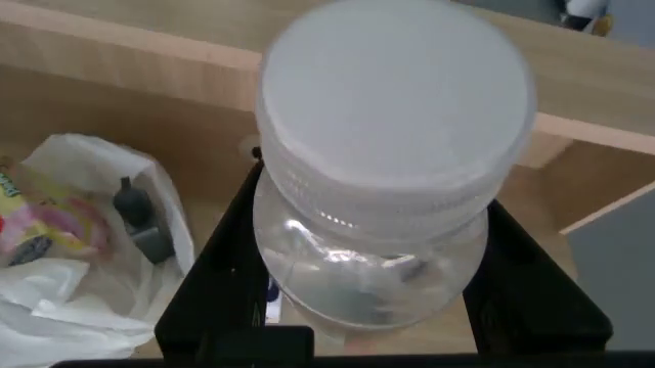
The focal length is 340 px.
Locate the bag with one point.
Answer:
[83, 296]

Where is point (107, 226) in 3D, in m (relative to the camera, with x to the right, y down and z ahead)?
(-0.265, 0.057, 0.405)

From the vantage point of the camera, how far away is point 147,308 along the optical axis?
361mm

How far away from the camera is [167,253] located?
392 millimetres

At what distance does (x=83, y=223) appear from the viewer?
364 mm

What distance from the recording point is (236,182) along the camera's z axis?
505mm

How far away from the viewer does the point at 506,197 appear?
1.924ft

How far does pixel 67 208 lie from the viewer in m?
0.36

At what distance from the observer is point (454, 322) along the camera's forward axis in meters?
0.47

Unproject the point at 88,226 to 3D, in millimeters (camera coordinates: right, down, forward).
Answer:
(-263, 52, 368)

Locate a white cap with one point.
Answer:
(394, 92)

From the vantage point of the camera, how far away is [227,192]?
492 mm
